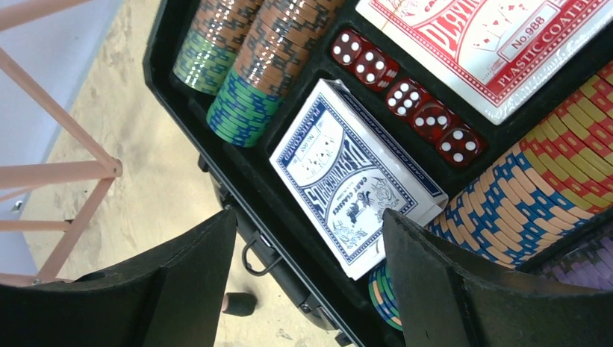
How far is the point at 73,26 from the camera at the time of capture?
1.193ft

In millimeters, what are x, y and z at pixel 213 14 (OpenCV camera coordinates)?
(-56, -96, 197)

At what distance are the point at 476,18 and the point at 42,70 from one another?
1.519 feet

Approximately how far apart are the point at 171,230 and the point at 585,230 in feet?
1.106

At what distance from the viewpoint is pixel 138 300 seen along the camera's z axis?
0.067 metres

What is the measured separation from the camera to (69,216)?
0.489 m

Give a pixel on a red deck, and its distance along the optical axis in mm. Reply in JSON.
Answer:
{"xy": [503, 39], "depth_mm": 131}

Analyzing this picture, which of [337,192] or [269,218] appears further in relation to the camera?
[269,218]

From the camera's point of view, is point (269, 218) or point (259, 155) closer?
point (269, 218)

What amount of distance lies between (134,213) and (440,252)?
376mm

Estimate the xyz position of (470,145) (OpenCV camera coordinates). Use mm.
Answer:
(76, -13, 149)

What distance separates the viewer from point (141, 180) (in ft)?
1.179

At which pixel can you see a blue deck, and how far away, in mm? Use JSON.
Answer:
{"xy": [356, 177], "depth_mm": 168}

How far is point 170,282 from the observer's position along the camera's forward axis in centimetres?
8.1

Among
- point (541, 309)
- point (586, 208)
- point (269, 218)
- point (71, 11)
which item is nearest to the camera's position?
point (541, 309)

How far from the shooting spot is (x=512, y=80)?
0.432 ft

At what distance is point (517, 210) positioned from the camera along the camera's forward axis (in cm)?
12.5

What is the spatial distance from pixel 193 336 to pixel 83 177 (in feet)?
0.926

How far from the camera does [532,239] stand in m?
0.126
